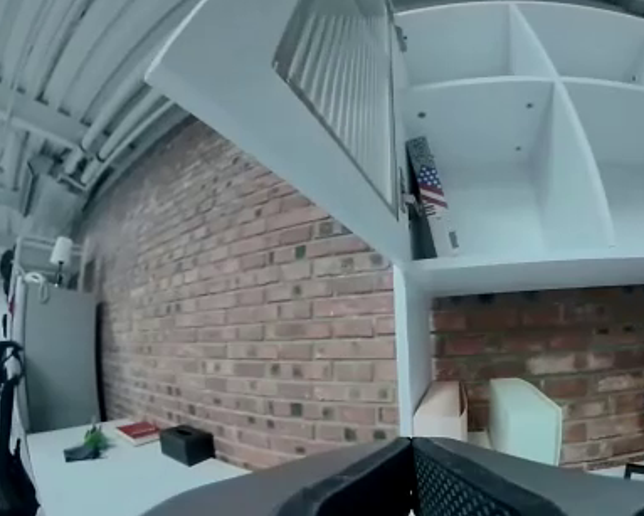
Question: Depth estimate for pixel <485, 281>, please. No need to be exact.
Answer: I'd say 14 in.

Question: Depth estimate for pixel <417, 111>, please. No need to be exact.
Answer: I'd say 17 in.

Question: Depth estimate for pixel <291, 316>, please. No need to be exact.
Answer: I'd say 30 in.

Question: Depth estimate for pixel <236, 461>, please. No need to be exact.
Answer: I'd say 30 in.

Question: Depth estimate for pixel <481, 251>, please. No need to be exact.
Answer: I'd say 19 in.

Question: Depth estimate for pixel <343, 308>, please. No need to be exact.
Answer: I'd say 27 in.

